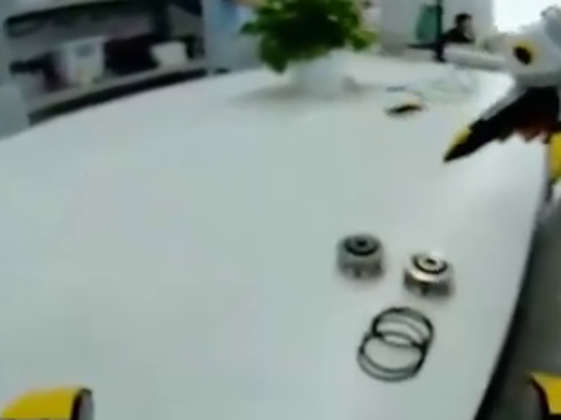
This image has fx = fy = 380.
Does the spot at (404, 336) lie farther from the camera than the spot at (161, 92)? Return a boolean.
=> false
When you look at this picture and think about how far things are from the camera, which would you say is nearer, the spot at (309, 332) or the spot at (549, 282)?
=> the spot at (309, 332)
Where along the depth axis is the spot at (421, 224), counting from the camera, in centimeters? Don't use digits.
=> thirty-eight centimetres
How far off is the spot at (524, 107) from whoever took this picture, in centimeters? Don't use digits.
=> thirty-three centimetres
What's the range from the camera to the spot at (300, 334), in centimeters? Don't use digits.
=> twenty-five centimetres
How far are the spot at (161, 92) and the spot at (524, 107) from each other, in centimeters? Don't use digits.
=> one hundred ten centimetres
